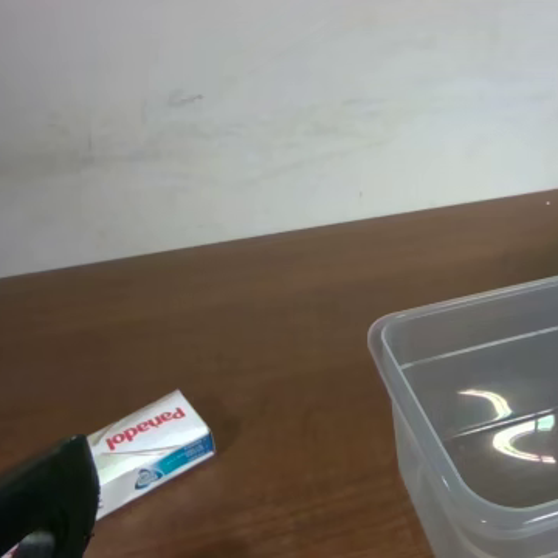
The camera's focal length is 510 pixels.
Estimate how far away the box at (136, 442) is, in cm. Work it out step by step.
Actual size ≈ 4.7 cm
Opposite edges: (123, 418), (160, 484)
Size in the image = √((160 - 123)² + (484 - 418)²) = 76 px
Depth = focal length × actual size / size in the image = 510 × 4.7 / 76 = 31.5 cm
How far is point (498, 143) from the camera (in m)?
0.626
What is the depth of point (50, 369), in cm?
41.9
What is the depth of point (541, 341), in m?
0.296
